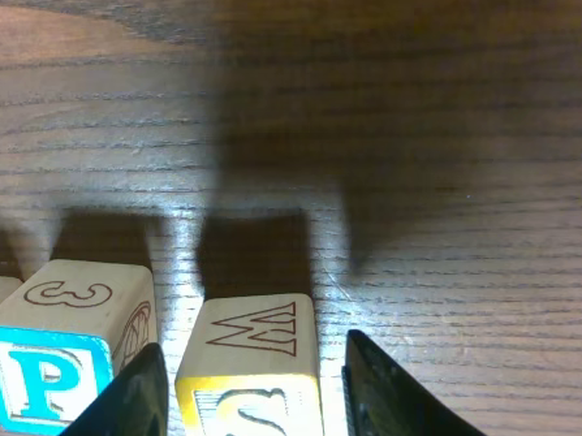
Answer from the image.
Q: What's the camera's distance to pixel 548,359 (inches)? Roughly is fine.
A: 5 inches.
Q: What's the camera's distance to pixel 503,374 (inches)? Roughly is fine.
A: 5 inches.
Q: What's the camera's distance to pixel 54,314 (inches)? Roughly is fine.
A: 3 inches.
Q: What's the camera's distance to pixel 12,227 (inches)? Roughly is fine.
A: 4 inches.
